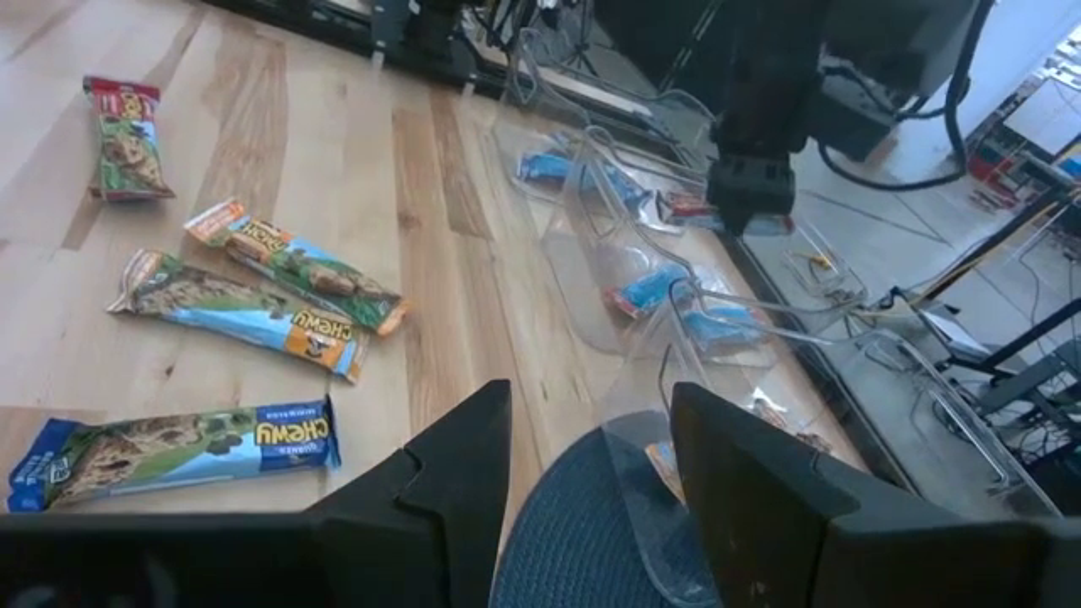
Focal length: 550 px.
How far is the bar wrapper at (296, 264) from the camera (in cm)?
33.9
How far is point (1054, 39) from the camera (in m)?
3.617
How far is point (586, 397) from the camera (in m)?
0.390
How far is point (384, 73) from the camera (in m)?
0.609
